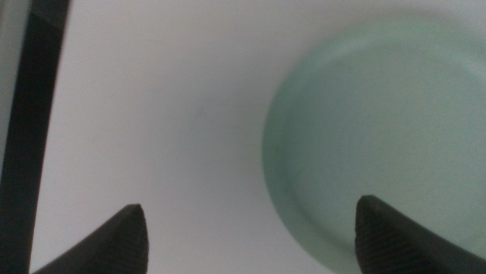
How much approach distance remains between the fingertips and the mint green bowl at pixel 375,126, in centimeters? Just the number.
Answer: 12.9
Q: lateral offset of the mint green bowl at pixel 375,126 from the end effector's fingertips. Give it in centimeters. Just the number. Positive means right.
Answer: 9.0
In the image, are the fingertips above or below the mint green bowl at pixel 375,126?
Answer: below
